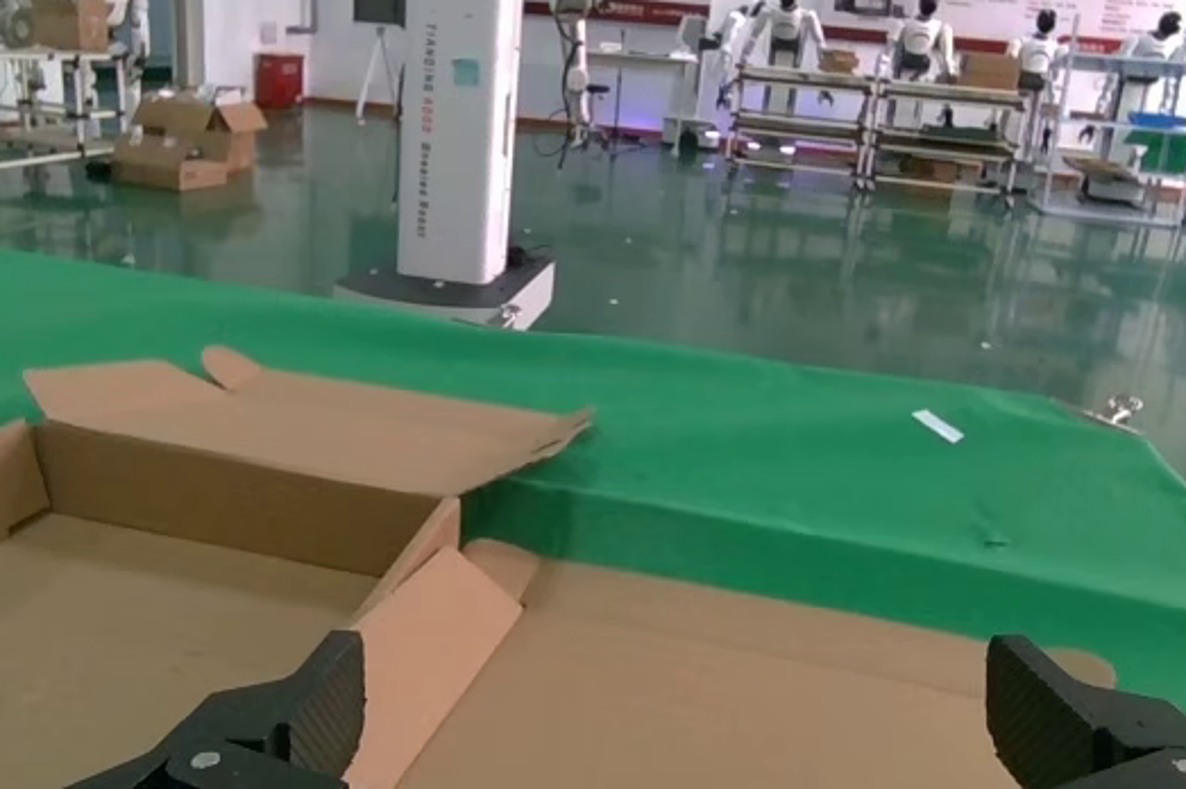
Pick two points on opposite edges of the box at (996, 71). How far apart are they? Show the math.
Actual span ≈ 35.7 cm
Endpoints: (963, 68), (1020, 74)
Span in the image = √((1020 − 963)² + (74 − 68)²) = 57 px
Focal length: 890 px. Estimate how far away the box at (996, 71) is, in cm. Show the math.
Depth = focal length × actual span / span in the image = 890 × 35.7 / 57 = 557.4 cm
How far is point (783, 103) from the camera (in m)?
6.343
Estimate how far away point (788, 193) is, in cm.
560.2
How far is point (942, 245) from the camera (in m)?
4.678
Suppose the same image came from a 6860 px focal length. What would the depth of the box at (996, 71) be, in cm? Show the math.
Depth = focal length × actual span / span in the image = 6860 × 35.7 / 57 = 4296.5 cm
